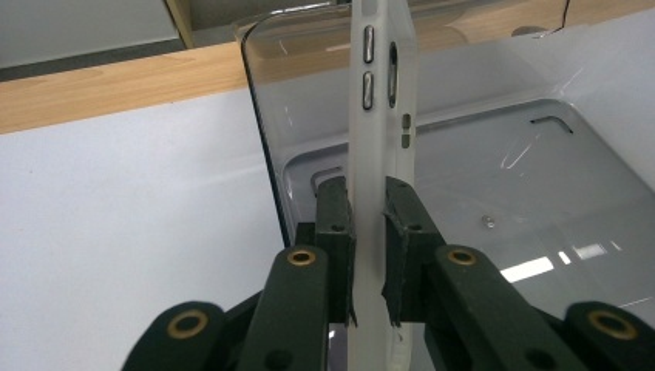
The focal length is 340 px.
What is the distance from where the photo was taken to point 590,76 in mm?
269

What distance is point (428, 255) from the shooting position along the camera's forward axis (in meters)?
0.07

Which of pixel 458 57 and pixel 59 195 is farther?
pixel 458 57

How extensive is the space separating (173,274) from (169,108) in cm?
13.5

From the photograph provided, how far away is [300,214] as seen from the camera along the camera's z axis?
0.20m

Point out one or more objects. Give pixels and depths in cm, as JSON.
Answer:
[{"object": "case", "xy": [379, 116], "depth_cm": 7.6}]

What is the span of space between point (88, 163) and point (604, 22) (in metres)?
0.45

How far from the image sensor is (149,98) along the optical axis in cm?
29.4

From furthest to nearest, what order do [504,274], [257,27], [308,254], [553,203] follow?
[553,203], [504,274], [257,27], [308,254]

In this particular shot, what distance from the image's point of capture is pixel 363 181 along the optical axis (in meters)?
0.08

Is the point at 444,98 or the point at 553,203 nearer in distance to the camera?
the point at 553,203

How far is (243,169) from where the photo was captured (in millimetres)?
226

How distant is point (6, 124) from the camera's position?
0.28 meters

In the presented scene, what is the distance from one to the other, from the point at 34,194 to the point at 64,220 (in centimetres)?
3.4

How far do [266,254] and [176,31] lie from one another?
1.31 metres

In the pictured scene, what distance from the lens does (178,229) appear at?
202mm

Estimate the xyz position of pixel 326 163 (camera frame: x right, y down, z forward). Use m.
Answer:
(-0.001, -0.015, 0.225)

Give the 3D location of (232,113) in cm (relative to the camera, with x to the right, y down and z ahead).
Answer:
(-7.3, -5.5, 25.4)
